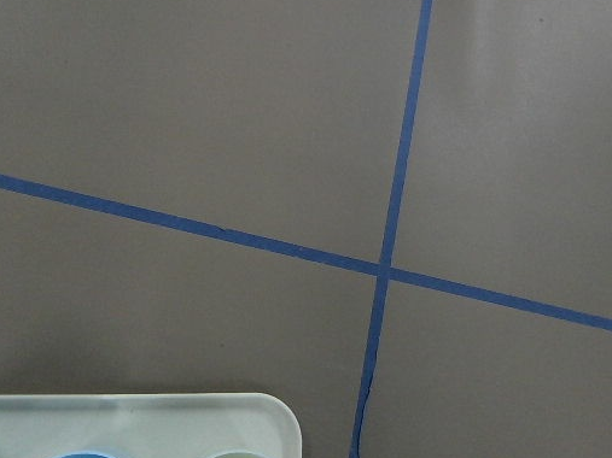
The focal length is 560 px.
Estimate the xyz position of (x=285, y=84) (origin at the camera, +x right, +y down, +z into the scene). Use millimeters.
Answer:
(-17, -121, 470)

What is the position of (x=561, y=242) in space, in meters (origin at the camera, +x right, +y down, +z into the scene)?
(0.228, 0.012, 0.494)

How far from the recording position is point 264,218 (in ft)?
1.450

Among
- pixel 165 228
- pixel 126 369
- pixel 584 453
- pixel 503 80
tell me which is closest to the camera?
pixel 126 369

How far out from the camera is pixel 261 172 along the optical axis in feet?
1.473

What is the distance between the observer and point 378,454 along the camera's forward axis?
42.2 centimetres

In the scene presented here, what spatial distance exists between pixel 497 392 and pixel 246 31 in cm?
36.3

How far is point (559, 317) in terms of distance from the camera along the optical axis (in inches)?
18.81

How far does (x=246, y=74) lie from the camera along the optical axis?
1.524 ft

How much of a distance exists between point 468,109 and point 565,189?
0.380ft

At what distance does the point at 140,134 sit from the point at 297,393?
0.230 meters

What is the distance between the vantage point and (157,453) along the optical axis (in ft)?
1.278

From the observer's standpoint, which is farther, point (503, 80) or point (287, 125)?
point (503, 80)

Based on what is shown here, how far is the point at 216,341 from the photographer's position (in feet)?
1.361

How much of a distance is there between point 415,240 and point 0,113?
333 millimetres

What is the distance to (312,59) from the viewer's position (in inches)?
18.90

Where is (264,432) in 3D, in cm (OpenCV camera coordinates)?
(-2.9, 14.5, 40.5)

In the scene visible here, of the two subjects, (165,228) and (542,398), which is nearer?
(165,228)

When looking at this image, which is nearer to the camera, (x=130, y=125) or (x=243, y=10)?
(x=130, y=125)

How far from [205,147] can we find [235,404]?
0.641ft

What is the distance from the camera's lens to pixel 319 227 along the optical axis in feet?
1.476

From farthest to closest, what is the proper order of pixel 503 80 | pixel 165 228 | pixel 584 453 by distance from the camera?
1. pixel 503 80
2. pixel 584 453
3. pixel 165 228

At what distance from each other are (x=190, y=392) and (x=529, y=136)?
367mm
